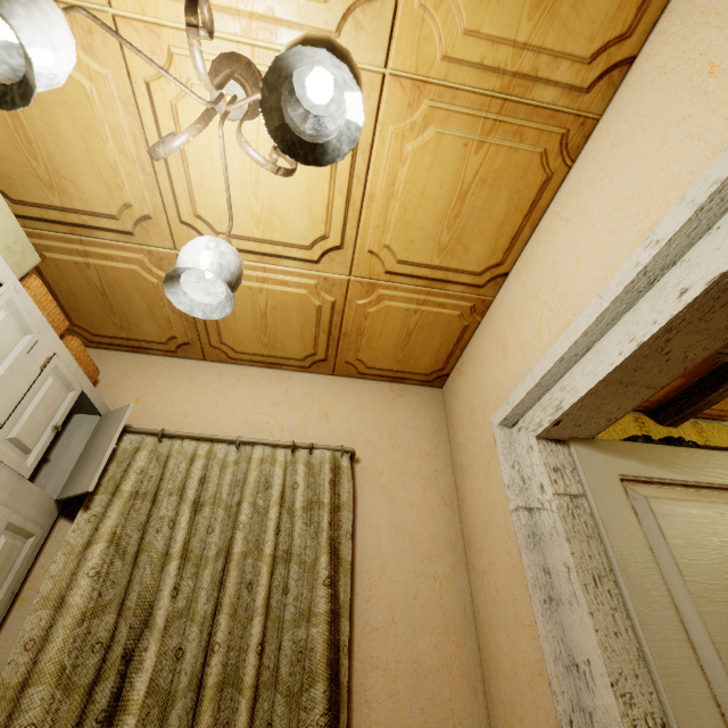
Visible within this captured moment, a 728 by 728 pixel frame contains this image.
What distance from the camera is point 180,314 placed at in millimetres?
2049

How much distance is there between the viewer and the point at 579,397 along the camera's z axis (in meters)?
1.20

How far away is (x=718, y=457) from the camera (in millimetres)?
1466

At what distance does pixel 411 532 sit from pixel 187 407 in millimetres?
1455

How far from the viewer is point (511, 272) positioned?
177 centimetres

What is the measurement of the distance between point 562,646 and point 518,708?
1.47 feet

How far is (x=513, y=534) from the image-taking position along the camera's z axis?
150 centimetres

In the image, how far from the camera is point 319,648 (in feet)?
4.72

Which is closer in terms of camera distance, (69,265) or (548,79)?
(548,79)

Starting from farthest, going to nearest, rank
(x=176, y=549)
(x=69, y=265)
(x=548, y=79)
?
(x=69, y=265) → (x=176, y=549) → (x=548, y=79)

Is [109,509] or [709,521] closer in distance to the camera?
[709,521]

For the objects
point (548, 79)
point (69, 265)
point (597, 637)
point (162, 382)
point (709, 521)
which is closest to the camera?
point (597, 637)

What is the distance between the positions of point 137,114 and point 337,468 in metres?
1.72

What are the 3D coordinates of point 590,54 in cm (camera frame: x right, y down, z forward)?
(71, -97, 114)

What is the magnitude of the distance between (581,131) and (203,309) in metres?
1.46

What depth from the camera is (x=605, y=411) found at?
126 centimetres

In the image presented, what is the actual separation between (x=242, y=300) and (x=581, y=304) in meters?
1.58

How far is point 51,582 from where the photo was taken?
146 centimetres

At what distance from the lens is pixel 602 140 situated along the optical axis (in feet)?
4.11

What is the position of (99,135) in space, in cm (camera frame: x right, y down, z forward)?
(-98, -84, 135)

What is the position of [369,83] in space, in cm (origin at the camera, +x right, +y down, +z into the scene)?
(2, -93, 121)

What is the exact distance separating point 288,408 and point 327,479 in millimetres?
573

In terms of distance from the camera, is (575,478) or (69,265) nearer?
(575,478)
